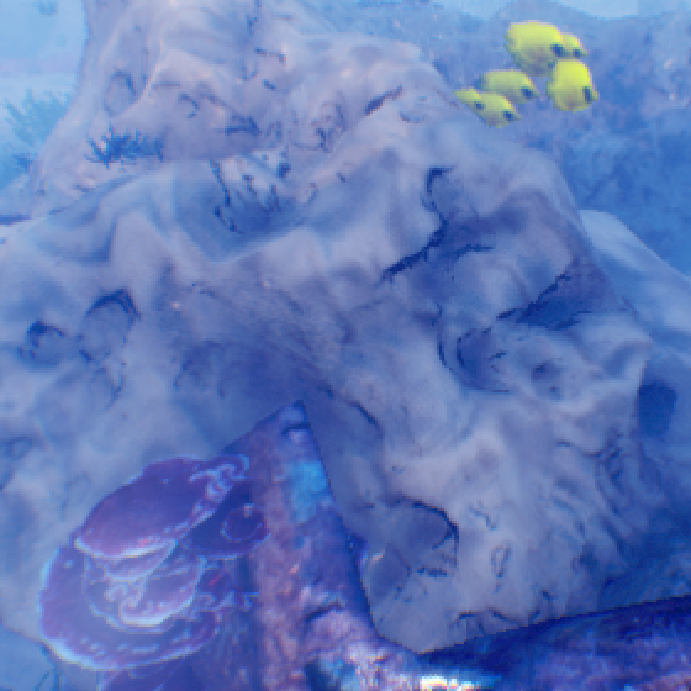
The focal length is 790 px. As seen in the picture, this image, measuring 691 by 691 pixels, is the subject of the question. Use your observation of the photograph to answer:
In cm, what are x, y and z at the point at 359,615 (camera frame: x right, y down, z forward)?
(14, 177, 552)

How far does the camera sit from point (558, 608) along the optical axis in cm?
669

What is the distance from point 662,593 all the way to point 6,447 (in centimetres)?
628

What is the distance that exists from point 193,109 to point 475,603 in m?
7.01

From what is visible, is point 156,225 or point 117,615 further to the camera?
point 156,225

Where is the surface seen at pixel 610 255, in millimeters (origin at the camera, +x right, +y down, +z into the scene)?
(3462, -1188, 9785)

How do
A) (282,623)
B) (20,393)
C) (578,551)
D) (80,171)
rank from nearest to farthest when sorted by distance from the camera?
(282,623)
(578,551)
(20,393)
(80,171)

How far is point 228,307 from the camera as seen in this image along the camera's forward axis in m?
7.88

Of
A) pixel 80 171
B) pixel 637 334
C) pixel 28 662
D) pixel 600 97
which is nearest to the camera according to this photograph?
pixel 637 334

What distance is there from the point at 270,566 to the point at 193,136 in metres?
6.25

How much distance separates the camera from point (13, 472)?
324 inches

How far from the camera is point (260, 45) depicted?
1043 cm

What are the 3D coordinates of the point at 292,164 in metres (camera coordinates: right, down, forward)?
(-0.56, -2.11, 9.03)

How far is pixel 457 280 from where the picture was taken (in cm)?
753

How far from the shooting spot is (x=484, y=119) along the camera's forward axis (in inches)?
397

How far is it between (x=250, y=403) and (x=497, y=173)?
3356 millimetres

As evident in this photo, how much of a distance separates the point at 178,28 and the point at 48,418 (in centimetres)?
542

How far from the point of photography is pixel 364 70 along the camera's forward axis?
9025mm

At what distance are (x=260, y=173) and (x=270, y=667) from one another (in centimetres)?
486

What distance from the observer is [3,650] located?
9.49m

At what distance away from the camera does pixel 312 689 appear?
5.54 m

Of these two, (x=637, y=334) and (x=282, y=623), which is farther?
(x=637, y=334)

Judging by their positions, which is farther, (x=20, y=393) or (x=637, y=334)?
(x=20, y=393)
